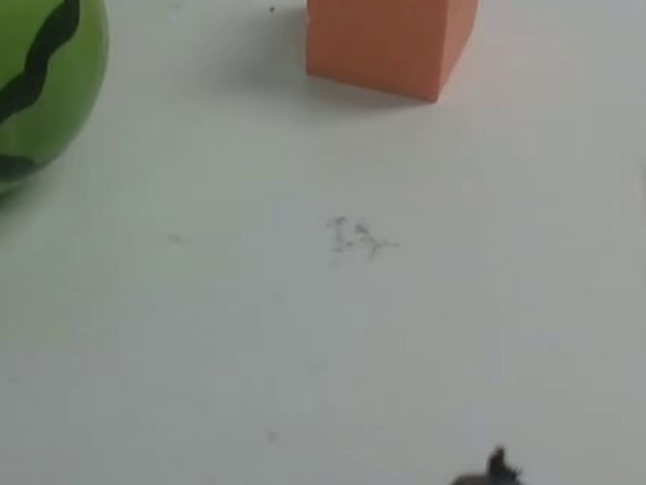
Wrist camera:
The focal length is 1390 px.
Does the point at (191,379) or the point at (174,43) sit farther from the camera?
the point at (174,43)
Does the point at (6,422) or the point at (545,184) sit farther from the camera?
the point at (545,184)
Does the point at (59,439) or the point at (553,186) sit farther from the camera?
the point at (553,186)
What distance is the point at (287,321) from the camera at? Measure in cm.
29.0 cm
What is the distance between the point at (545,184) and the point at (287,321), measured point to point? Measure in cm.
7.0 cm
